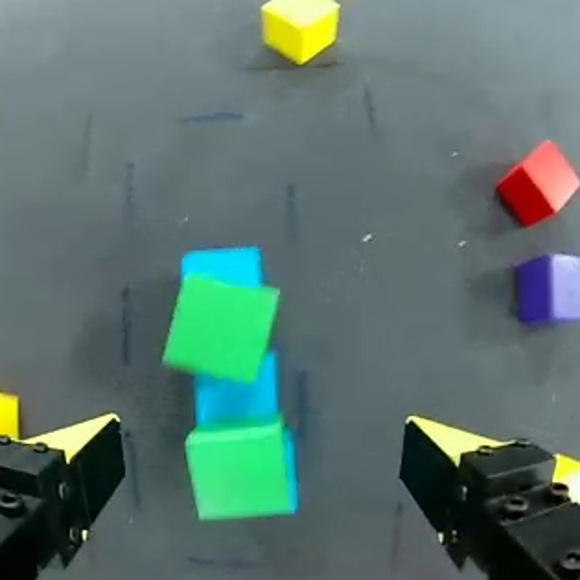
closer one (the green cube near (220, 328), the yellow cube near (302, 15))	the green cube
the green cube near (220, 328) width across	0.03 meters
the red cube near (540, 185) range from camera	0.15 meters
